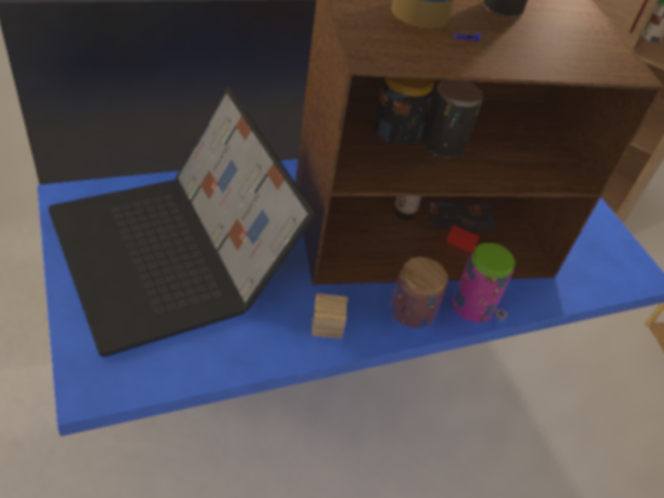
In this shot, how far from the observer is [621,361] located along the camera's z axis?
7.059 feet

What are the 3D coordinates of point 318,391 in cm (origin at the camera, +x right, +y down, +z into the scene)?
(-3.9, 41.4, 192.5)

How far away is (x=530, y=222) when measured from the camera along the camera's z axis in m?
1.339

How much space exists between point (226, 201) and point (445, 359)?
1.136 metres

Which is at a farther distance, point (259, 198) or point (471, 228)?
point (471, 228)

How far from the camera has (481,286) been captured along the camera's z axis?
1.083 m

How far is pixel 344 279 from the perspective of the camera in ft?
3.851

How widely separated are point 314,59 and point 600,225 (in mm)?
707

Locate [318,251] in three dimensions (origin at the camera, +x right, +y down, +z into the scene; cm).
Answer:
(-2.2, 0.4, 110.0)

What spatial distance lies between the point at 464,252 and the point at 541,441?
918mm

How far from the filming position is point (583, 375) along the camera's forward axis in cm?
208.9

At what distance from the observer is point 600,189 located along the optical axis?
43.37 inches

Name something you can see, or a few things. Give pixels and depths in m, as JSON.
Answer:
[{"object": "laptop", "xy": [183, 238], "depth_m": 1.182}, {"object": "block", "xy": [462, 239], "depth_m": 1.255}, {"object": "jar", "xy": [482, 282], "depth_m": 1.076}]

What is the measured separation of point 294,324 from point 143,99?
59.3 centimetres

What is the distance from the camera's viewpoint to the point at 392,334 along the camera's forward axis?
1.110m

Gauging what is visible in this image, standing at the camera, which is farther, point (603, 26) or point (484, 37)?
point (603, 26)

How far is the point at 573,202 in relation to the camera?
118.3 centimetres

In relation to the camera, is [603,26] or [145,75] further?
[145,75]
